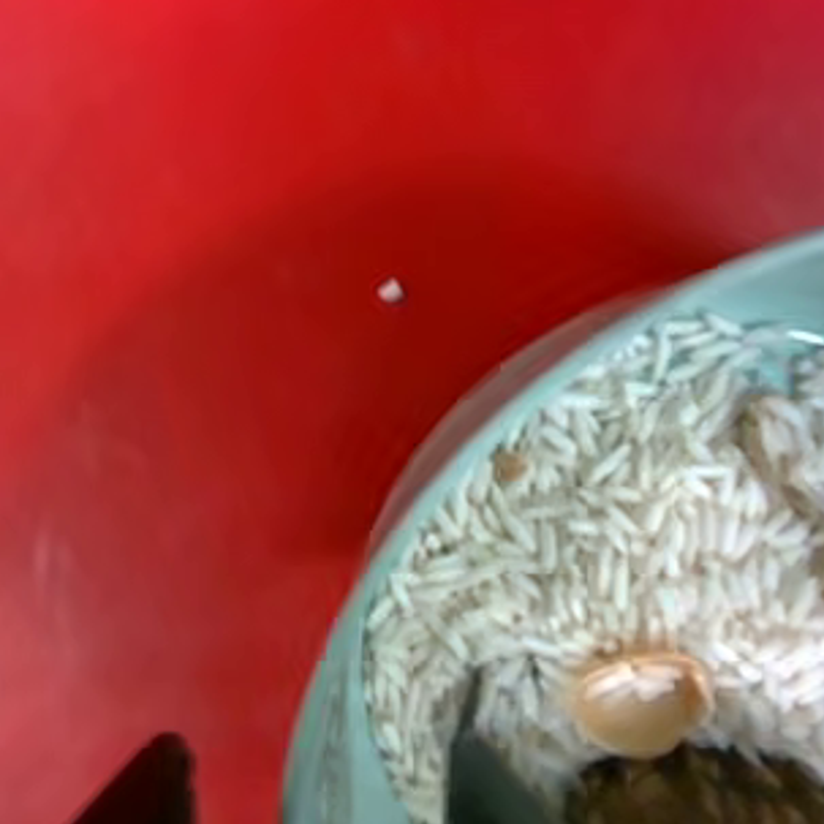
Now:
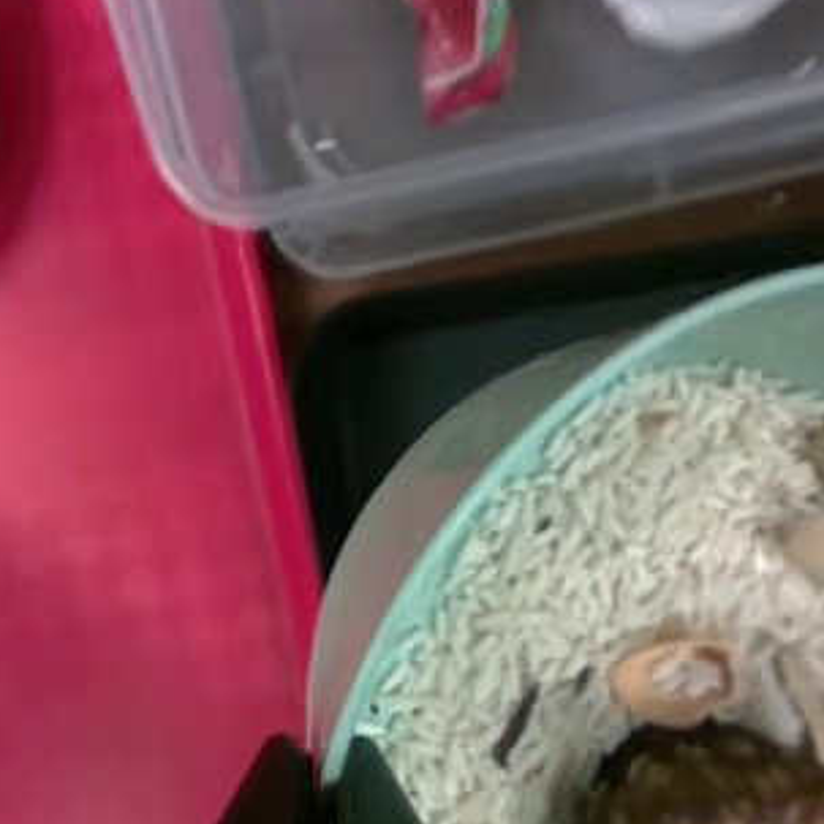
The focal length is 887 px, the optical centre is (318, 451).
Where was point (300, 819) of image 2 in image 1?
on the gripper
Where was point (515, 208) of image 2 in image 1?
out of view
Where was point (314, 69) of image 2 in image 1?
out of view
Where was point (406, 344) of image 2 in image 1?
out of view
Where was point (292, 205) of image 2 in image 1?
out of view
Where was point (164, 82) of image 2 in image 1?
out of view
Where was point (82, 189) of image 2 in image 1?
out of view
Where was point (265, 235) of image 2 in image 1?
out of view
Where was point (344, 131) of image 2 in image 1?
out of view
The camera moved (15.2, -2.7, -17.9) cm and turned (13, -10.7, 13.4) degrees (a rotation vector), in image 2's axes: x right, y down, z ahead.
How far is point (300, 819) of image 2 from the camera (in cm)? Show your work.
Match in image 1: it moves with the camera, so can't triangulate
Estimated depth ~ 7.5 cm
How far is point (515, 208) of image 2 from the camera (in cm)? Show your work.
Match in image 1: out of view, so can't triangulate
Estimated depth ~ 26.3 cm
